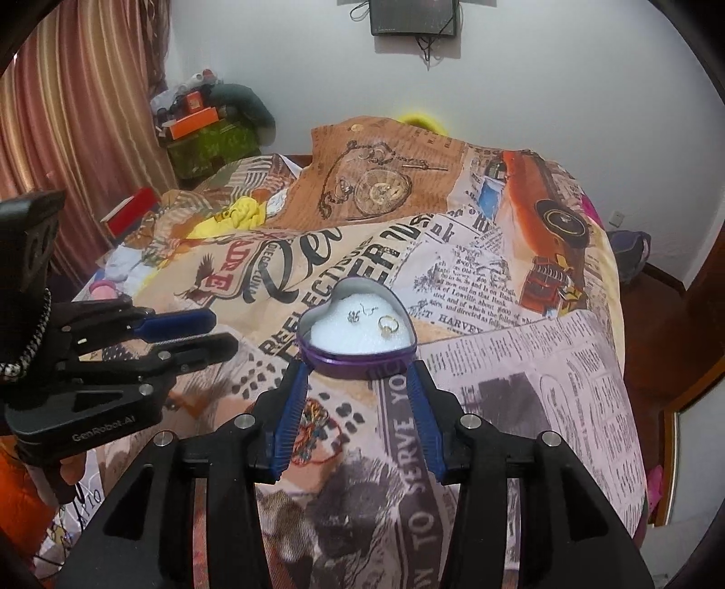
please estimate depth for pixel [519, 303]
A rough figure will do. 11 inches
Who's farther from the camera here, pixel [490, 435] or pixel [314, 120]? pixel [314, 120]
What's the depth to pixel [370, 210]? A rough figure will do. 23 inches
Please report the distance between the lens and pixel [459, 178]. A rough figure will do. 21 inches
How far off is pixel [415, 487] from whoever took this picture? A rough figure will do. 6 inches
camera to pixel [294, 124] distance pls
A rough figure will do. 57 inches
